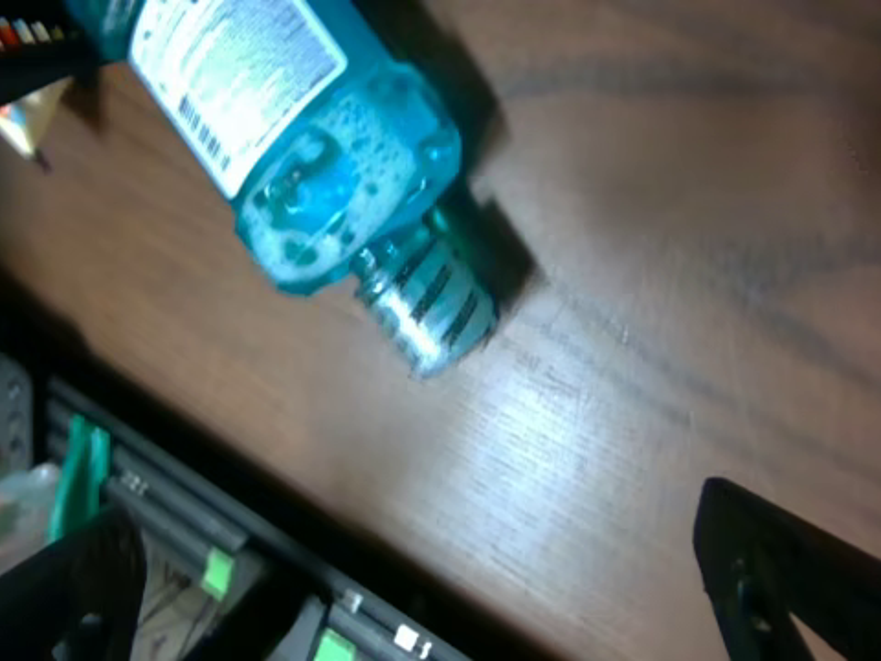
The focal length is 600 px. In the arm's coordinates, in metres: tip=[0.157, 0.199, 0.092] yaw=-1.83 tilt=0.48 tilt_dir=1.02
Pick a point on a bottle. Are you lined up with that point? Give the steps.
Bottle: pixel (316, 127)
Where the gripper would land: (554, 352)
Offset right in the image ≈ -0.058 m
Offset up in the image ≈ 0.065 m
Image right, in the arm's axes = (cos(yaw), sin(yaw)) = (cos(-1.83), sin(-1.83)) = (-0.256, -0.967)
Image up, in the arm's axes = (-sin(yaw), cos(yaw)) = (0.967, -0.256)
Move = offset right × image right + offset up × image up = -0.058 × (-0.256, -0.967) + 0.065 × (0.967, -0.256) = (0.078, 0.039) m
New position = tip + move = (0.157, 0.199) + (0.078, 0.039) = (0.235, 0.238) m
Distance to move = √(0.078² + 0.039²) = 0.087 m
Lined up (within 0.02 m)? 0.087 ≥ 0.02, so no
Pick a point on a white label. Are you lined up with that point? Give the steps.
White label: pixel (234, 57)
Where the gripper would land: (554, 352)
Offset right in the image ≈ -0.084 m
Offset up in the image ≈ 0.084 m
Image right, in the arm's axes = (cos(yaw), sin(yaw)) = (cos(-1.83), sin(-1.83)) = (-0.256, -0.967)
Image up, in the arm's axes = (-sin(yaw), cos(yaw)) = (0.967, -0.256)
Move = offset right × image right + offset up × image up = -0.084 × (-0.256, -0.967) + 0.084 × (0.967, -0.256) = (0.103, 0.060) m
New position = tip + move = (0.157, 0.199) + (0.103, 0.060) = (0.260, 0.259) m
Distance to move = √(0.103² + 0.060²) = 0.119 m
Lined up (within 0.02 m)? 0.119 ≥ 0.02, so no
